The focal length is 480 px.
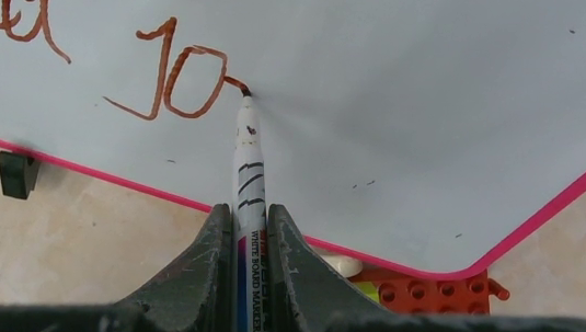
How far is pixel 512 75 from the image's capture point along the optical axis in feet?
0.509

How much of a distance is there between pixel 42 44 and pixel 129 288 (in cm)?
16.0

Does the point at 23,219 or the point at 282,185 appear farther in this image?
the point at 23,219

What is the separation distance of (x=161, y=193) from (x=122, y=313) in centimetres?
22.6

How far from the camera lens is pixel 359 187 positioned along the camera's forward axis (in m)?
0.215

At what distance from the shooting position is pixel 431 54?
0.508ft

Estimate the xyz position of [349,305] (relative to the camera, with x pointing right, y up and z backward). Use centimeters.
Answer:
(0.9, -2.2, -7.6)

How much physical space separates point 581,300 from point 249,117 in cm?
25.2

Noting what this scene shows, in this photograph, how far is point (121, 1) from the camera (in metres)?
0.161

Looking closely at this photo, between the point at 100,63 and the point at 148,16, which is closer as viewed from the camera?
the point at 148,16

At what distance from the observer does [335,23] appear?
0.153 m

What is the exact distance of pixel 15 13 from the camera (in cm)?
17.5

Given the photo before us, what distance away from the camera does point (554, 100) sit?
0.159 m

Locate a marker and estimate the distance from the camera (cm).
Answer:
(249,147), 15.6 cm

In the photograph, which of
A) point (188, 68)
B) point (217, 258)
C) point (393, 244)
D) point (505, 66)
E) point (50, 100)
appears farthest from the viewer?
point (393, 244)

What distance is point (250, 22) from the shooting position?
0.521 feet

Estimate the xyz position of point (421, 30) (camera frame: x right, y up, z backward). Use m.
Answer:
(0.040, 0.043, -0.149)

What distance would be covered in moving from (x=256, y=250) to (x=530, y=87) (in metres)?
0.105
